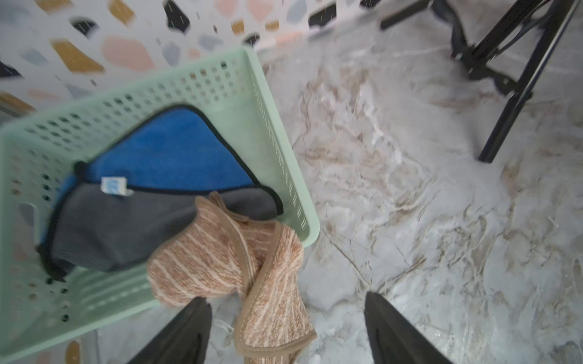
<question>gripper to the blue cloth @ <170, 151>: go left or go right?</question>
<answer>left</answer>
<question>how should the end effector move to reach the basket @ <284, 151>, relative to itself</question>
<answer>0.5 centimeters to the left, then 2.1 centimeters up, then 15.3 centimeters forward</answer>
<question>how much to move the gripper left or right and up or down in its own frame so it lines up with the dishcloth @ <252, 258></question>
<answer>3.3 centimeters to the left, then 4.8 centimeters down</answer>
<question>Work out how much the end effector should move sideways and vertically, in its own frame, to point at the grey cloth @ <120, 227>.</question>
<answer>22.4 centimeters to the left, then 7.8 centimeters down</answer>
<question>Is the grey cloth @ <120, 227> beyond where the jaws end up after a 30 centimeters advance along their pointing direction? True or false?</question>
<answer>false</answer>
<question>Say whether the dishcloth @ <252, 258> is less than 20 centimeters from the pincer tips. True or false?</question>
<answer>true</answer>
